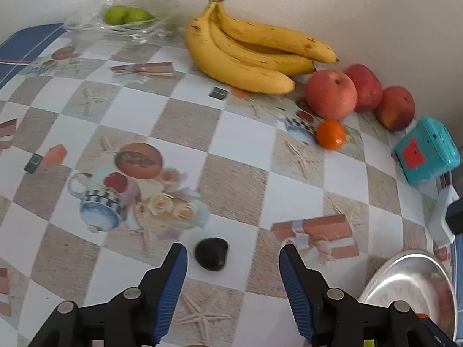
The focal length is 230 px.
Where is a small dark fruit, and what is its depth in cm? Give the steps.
Position in the image: (211, 253)
Opposite edges: (193, 249), (227, 257)
Apparent size = √((227 - 193)² + (257 - 249)²) = 35 px
Actual size ≈ 2.8 cm
Distance from the camera = focal length · actual size / apparent size = 230 · 2.8 / 35 = 18.4 cm
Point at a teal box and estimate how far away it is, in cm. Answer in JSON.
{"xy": [427, 150], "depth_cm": 23.7}
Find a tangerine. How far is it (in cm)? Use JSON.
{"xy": [330, 135], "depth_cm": 24.8}
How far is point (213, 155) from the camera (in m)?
0.236
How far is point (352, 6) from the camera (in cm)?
24.9
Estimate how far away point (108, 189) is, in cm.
20.2
